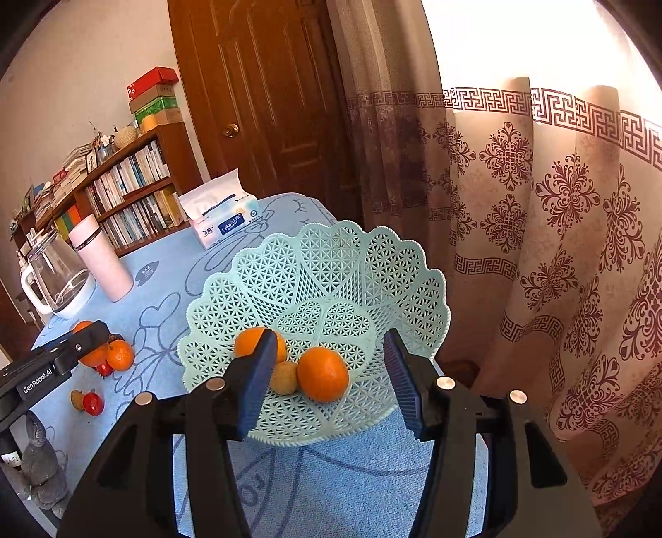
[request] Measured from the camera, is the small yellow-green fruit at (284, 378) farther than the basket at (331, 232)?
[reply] No.
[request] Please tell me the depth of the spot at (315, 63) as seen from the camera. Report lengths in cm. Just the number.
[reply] 89.9
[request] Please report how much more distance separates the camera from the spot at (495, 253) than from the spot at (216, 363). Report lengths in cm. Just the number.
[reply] 33.2
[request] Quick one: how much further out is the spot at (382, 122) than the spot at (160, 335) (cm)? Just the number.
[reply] 44.3
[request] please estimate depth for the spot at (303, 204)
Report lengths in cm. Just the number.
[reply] 47.2
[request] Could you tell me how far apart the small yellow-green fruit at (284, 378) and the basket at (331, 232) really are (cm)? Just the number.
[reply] 15.5
